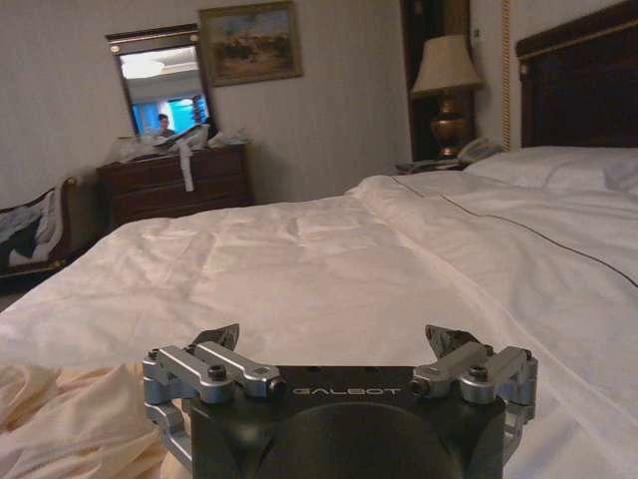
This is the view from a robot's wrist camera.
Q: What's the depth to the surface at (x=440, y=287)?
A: 0.72m
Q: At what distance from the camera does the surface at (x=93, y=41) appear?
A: 3.27m
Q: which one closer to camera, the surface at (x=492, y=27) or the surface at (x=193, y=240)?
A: the surface at (x=193, y=240)
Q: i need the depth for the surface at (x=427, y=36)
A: 3.44m
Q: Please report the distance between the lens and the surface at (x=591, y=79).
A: 1.60m
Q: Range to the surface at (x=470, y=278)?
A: 0.68m
